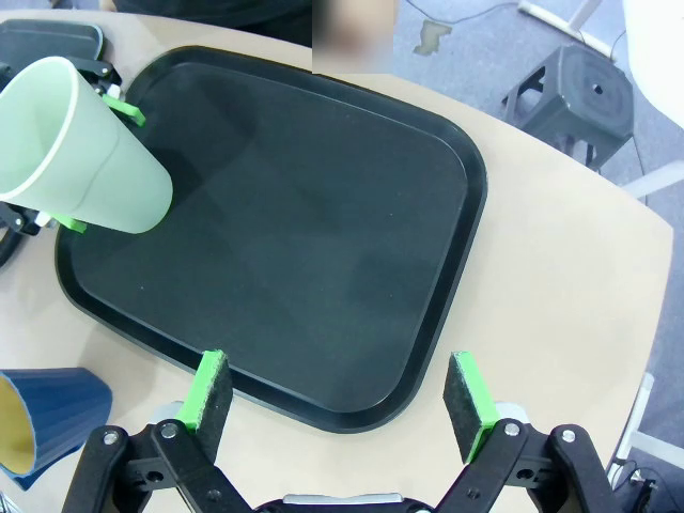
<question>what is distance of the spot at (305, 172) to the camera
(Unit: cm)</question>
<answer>31.0cm</answer>
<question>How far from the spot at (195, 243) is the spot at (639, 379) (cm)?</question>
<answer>43.8cm</answer>
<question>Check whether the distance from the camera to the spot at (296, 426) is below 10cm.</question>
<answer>No</answer>
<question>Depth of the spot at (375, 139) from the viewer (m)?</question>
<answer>0.312m</answer>
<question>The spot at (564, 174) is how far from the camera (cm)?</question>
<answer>31.4cm</answer>
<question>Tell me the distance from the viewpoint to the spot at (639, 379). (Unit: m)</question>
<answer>0.293m</answer>
